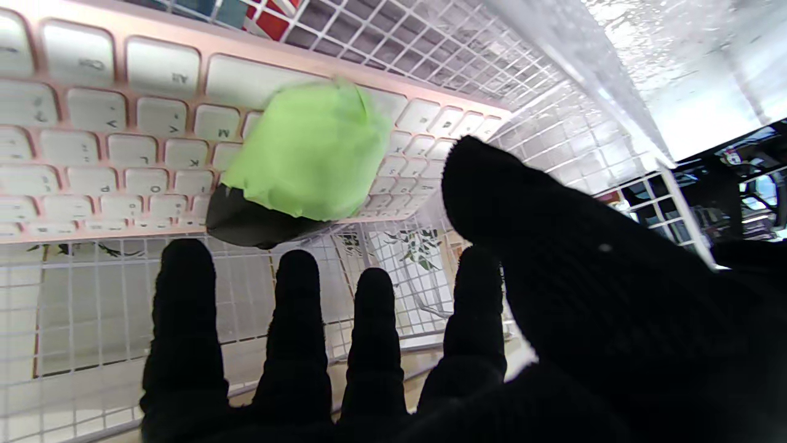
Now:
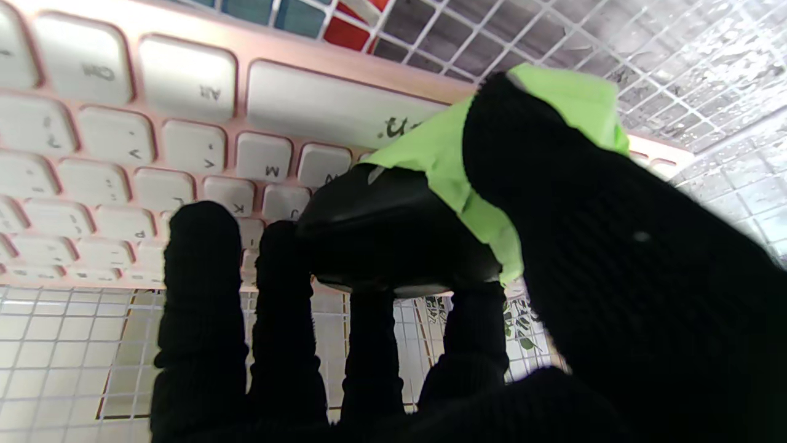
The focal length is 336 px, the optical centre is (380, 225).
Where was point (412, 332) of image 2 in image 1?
[334, 267]
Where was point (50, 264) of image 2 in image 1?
[19, 212]
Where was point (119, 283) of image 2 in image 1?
[82, 227]
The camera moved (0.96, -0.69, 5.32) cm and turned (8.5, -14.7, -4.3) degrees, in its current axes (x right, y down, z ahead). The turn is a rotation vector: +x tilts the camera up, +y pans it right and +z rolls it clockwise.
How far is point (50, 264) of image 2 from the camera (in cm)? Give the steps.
In image 1: (19, 212)
Lens distortion: small
Corrected for the turn = (19, 212) rotated by (-8.5, 14.7, 4.3) degrees = (167, 241)
Shift in x = 167 - 50 = 117 px
Pixels from centre = 167 - 380 = -213 px
Depth = (focal length · move right - pixels from centre · move ahead) / shift = (336 · 0.96 - (-213) · 5.32) / 117 = (322.56 - (-1133.16)) / 117 = 1455.72 / 117 = 12.4 cm
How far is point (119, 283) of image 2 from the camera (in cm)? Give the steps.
In image 1: (82, 227)
Lens distortion: small
Corrected for the turn = (82, 227) rotated by (-8.5, 14.7, 4.3) degrees = (207, 257)
Shift in x = 207 - 119 = 88 px
Pixels from centre = 207 - 380 = -173 px
Depth = (focal length · move right - pixels from centre · move ahead) / shift = (336 · 0.96 - (-173) · 5.32) / 88 = (322.56 - (-920.36)) / 88 = 1242.92 / 88 = 14.1 cm
